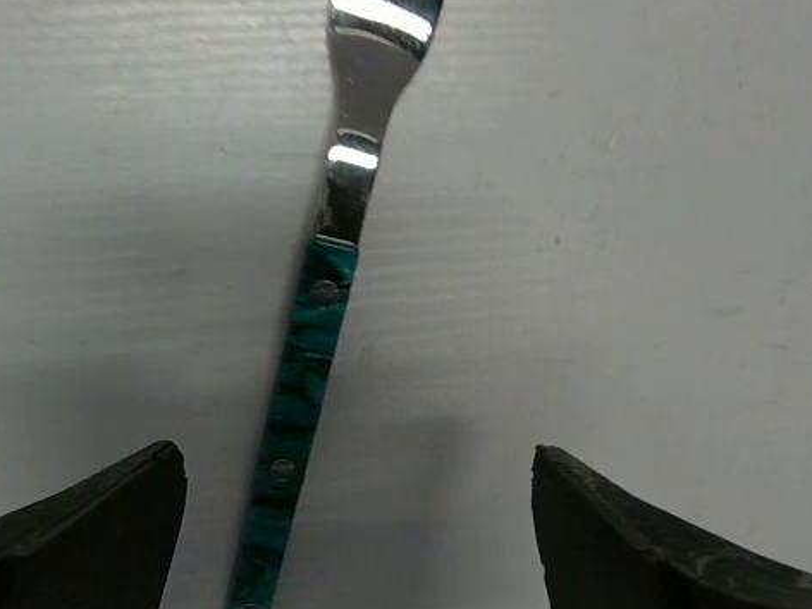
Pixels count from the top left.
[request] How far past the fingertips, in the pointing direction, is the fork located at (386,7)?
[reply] 0.073 meters from the fingertips.
